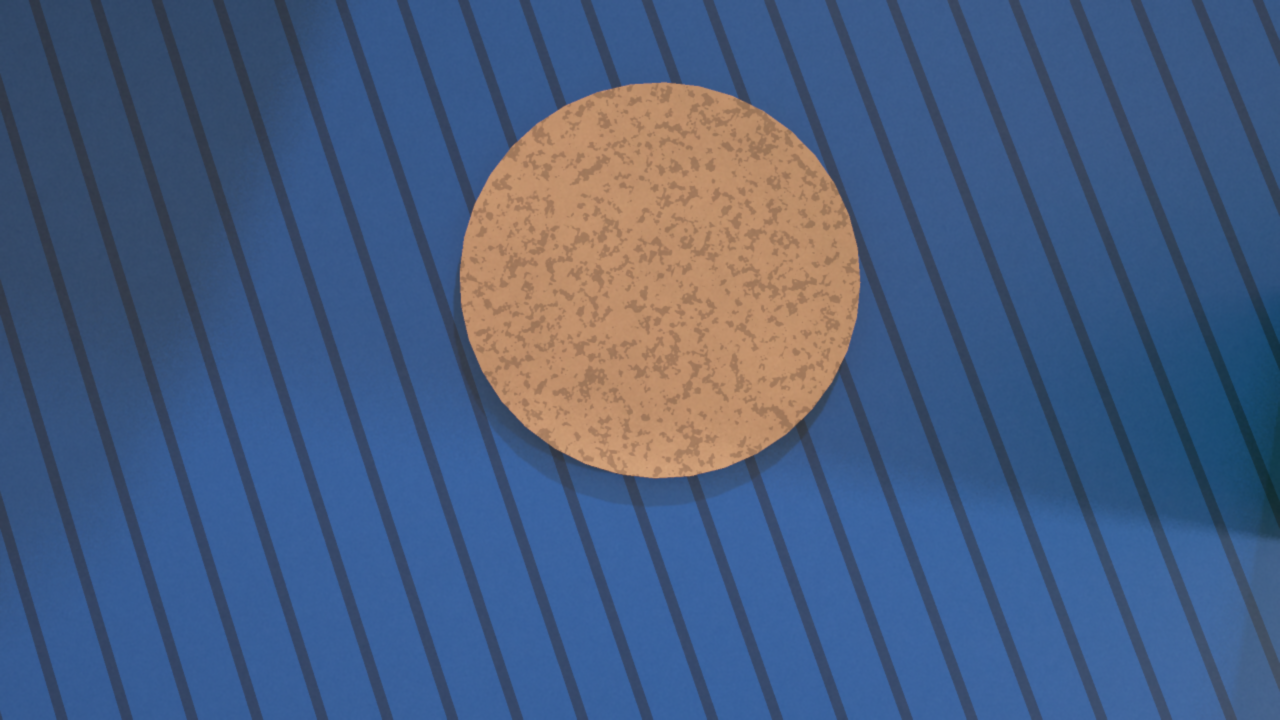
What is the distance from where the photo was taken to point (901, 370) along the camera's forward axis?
296mm

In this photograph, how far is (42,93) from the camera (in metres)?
0.302

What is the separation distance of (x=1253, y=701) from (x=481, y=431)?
176mm

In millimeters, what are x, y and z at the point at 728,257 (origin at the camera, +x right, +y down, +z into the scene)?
(19, -22, 295)

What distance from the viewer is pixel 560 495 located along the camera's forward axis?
0.293 m

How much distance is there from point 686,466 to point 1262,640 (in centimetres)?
13.0

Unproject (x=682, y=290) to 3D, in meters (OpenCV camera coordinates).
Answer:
(0.009, -0.015, 0.294)

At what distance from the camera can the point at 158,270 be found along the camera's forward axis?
0.977ft

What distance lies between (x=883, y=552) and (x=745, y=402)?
0.044 m

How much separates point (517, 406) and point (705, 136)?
72 millimetres

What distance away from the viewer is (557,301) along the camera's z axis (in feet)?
0.963

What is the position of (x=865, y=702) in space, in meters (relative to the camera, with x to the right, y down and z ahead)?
(0.048, 0.073, 0.288)

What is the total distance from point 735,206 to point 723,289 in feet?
0.061

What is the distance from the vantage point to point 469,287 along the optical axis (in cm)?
29.4

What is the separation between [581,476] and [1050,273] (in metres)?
0.113

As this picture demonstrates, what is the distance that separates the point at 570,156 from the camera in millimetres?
297

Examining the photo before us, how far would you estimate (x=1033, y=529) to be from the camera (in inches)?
11.51

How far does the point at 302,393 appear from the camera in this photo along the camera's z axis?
295 millimetres
